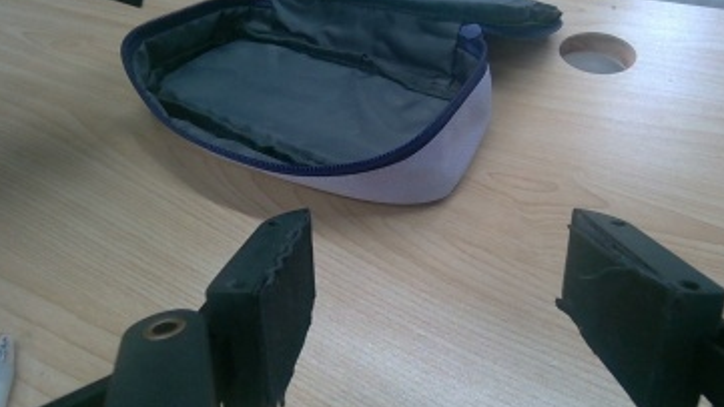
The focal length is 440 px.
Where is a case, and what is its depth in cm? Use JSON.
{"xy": [321, 79], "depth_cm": 28.7}
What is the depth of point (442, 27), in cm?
26.2
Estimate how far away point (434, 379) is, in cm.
17.2
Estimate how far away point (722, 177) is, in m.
0.224
